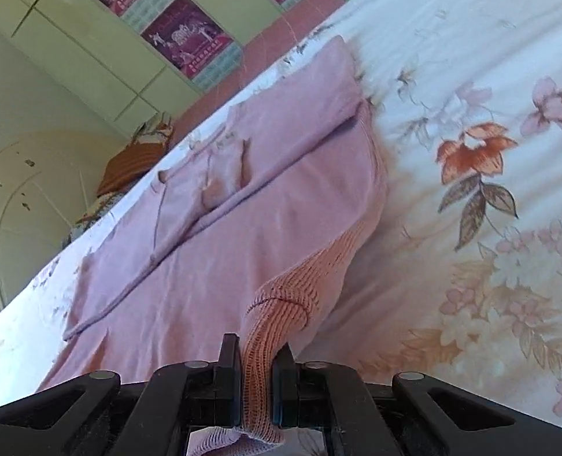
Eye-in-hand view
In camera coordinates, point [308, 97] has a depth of 19.5 in.
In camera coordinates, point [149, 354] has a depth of 15.4 in.
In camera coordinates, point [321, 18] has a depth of 60.1 in.
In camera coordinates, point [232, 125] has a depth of 24.4 in.
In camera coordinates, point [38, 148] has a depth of 74.4 in.
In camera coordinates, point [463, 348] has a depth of 7.9 in.
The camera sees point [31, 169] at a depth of 69.9 in.
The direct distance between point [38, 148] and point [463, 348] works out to 85.9 in.
